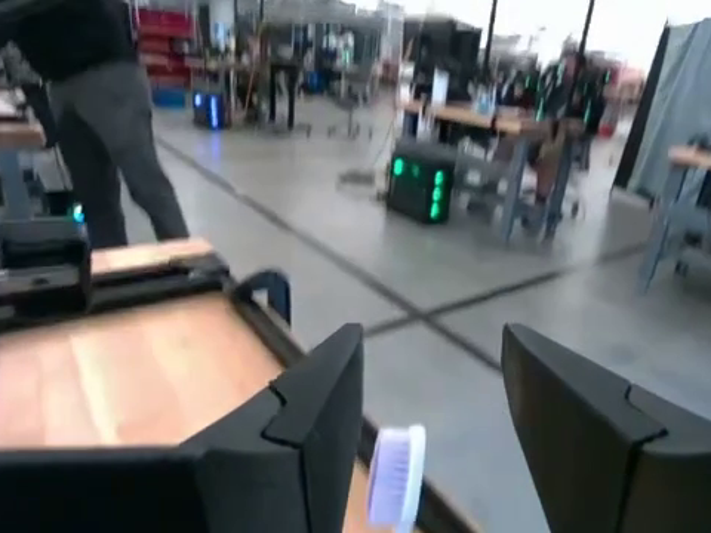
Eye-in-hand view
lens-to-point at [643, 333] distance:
226 centimeters
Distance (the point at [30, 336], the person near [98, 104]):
139 centimeters
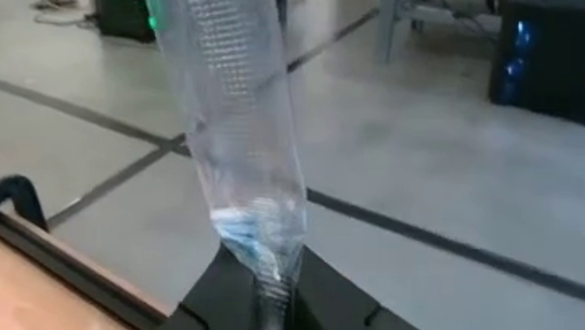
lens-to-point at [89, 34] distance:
350 centimeters
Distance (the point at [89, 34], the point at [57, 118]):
123 centimeters
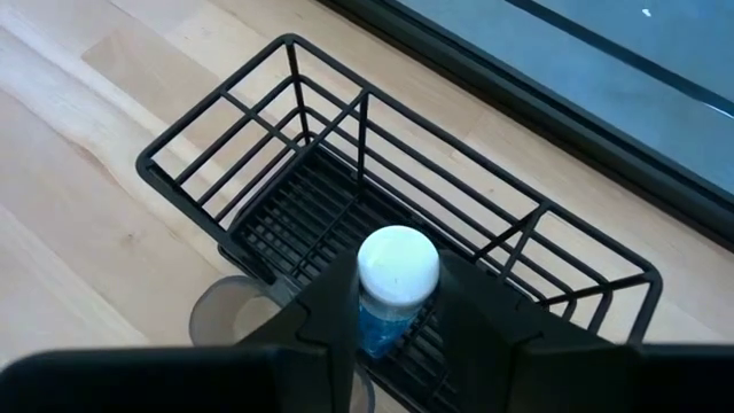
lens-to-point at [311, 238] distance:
21 centimeters
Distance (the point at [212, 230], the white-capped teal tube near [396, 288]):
6 centimeters
